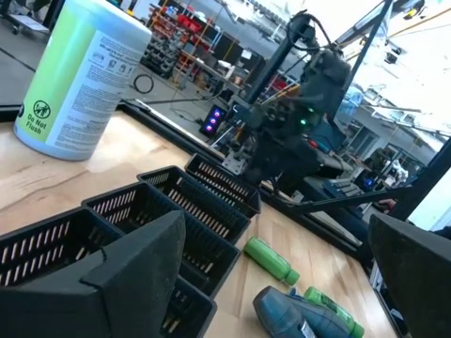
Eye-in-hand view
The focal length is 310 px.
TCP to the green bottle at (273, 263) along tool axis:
31.9 cm.
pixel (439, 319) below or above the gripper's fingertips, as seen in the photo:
Below.
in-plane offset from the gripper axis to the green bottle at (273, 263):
2.7 cm to the right, 25.4 cm down.
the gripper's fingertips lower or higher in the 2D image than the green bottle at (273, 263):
Higher.
